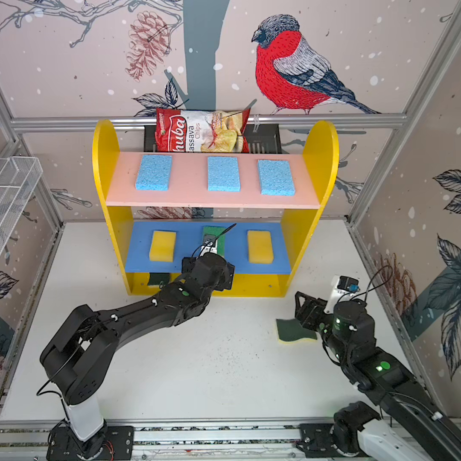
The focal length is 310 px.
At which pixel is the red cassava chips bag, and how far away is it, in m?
(223, 131), 0.877 m
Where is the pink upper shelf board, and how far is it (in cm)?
(188, 187), 74.0 cm
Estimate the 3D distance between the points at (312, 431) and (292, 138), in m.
0.845
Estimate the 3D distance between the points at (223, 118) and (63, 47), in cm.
46.3
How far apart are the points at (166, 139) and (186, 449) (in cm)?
81.2
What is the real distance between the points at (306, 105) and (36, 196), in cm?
96.8
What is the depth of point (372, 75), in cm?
87.2
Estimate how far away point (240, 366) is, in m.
0.867
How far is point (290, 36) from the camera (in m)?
0.809
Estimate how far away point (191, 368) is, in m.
0.873
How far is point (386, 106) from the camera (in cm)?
93.3
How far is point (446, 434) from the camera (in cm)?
46.5
